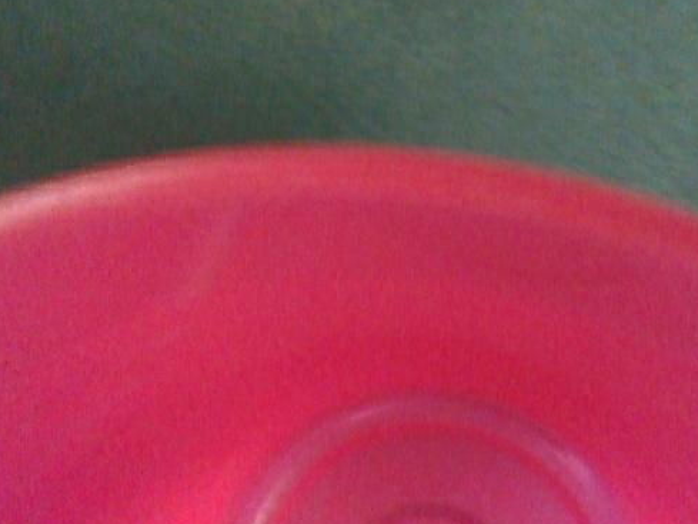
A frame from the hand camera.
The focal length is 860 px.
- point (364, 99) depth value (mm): 232
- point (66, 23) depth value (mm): 237
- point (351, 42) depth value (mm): 232
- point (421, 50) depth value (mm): 231
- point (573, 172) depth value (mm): 228
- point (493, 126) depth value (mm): 230
